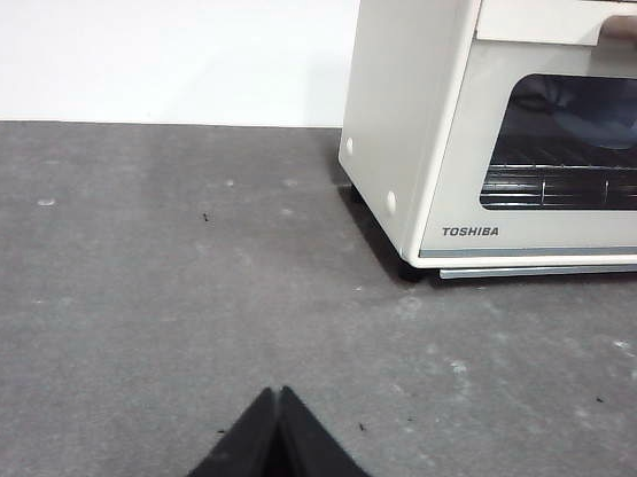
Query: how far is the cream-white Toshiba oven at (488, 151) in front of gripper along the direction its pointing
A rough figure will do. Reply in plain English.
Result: 23 centimeters ahead.
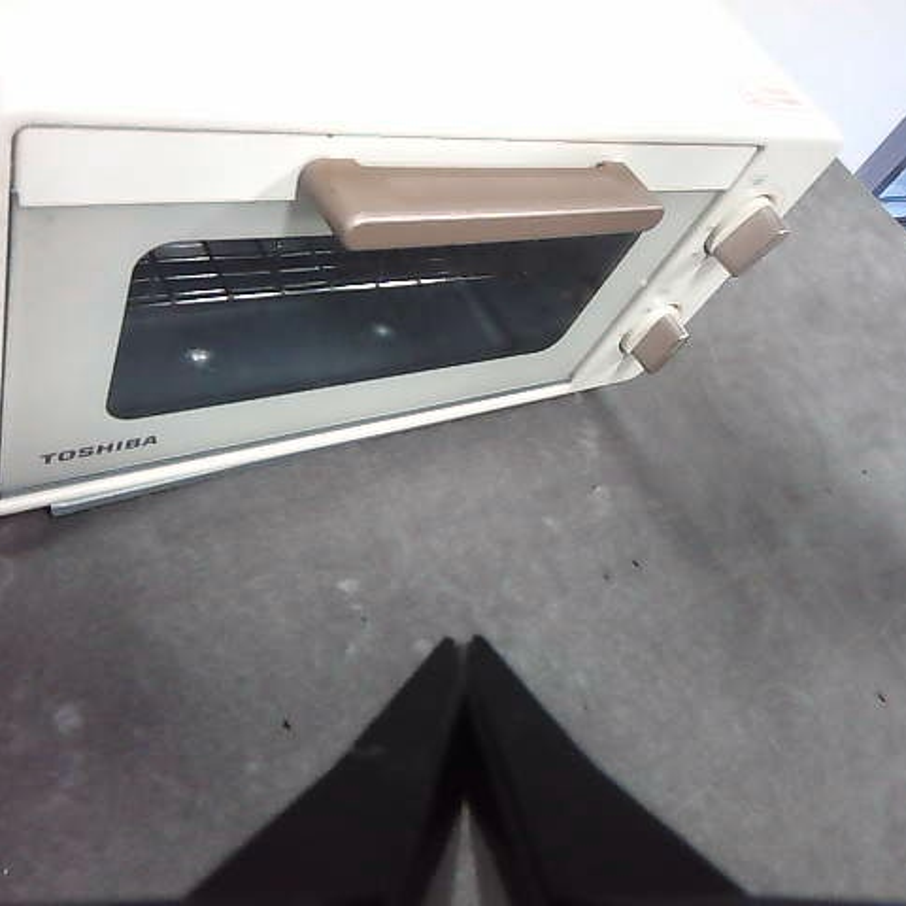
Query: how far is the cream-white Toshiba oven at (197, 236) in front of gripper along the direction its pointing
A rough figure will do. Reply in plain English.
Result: 15 centimeters ahead.
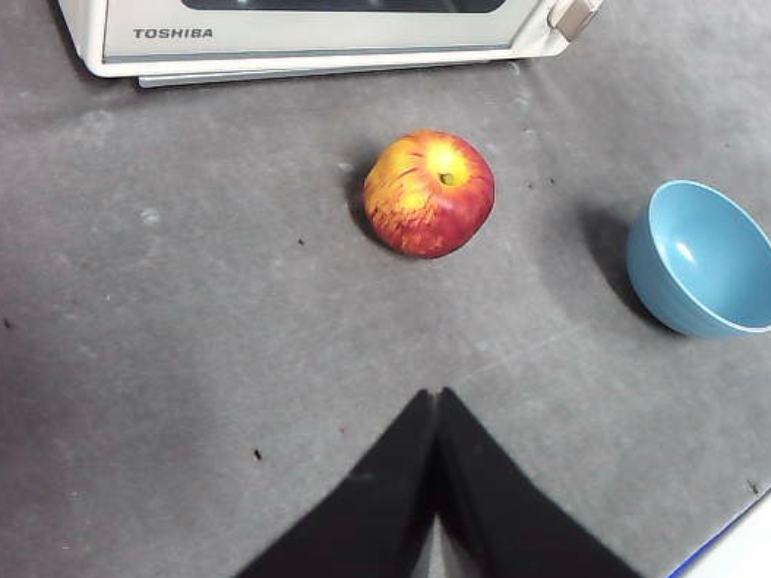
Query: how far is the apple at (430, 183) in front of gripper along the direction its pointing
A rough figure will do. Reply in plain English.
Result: 26 centimeters ahead.
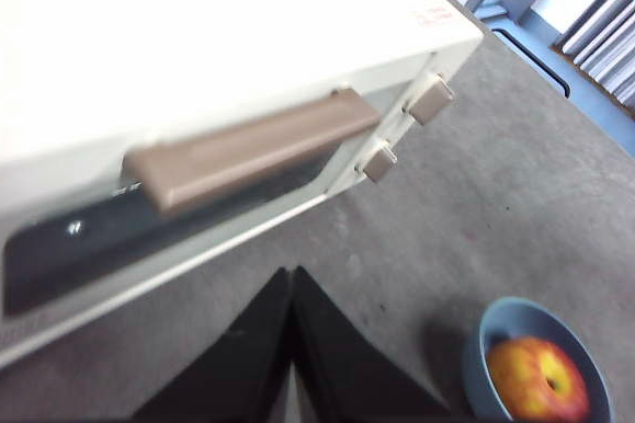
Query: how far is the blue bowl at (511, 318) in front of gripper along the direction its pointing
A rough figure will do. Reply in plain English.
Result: 25 centimeters ahead.
